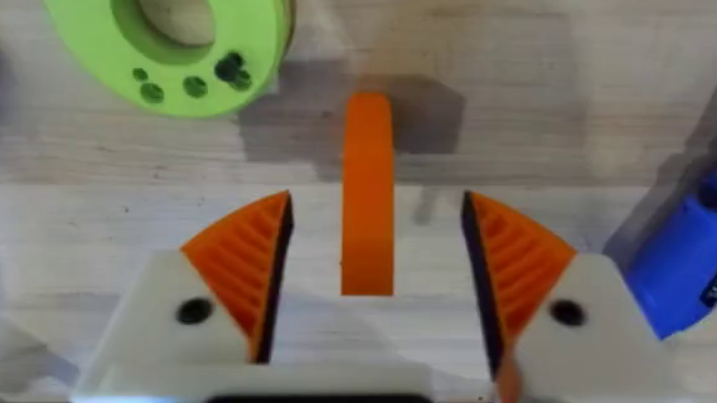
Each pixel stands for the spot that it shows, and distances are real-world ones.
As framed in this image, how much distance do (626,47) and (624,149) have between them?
0.06 metres

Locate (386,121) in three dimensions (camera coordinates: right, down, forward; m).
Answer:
(0.012, -0.034, 0.192)

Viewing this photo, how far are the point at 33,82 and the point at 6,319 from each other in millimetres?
205

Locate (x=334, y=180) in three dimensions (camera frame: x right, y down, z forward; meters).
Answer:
(-0.013, -0.011, 0.247)

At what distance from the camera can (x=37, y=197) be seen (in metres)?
0.26

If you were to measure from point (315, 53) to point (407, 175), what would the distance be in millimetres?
80

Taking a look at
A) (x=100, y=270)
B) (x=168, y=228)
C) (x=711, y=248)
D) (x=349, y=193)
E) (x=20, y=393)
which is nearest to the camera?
(x=349, y=193)

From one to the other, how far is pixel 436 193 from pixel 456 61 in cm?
7.6

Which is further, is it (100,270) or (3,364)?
(3,364)

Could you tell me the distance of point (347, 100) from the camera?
216 mm

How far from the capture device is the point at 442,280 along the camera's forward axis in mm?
299

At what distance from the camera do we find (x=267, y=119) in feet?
0.73

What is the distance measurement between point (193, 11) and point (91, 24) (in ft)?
0.12

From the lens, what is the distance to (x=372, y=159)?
176 millimetres

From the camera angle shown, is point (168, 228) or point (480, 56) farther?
point (168, 228)

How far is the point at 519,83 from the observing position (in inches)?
8.21

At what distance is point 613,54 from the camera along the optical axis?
198mm

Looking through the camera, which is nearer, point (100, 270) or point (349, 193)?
point (349, 193)

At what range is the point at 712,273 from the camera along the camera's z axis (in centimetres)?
22.9

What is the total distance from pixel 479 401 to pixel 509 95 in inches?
11.66

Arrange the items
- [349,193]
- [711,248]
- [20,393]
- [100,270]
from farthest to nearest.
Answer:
[20,393]
[100,270]
[711,248]
[349,193]

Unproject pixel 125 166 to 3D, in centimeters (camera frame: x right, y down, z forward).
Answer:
(-12.1, -1.8, 24.4)

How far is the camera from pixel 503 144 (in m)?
0.23
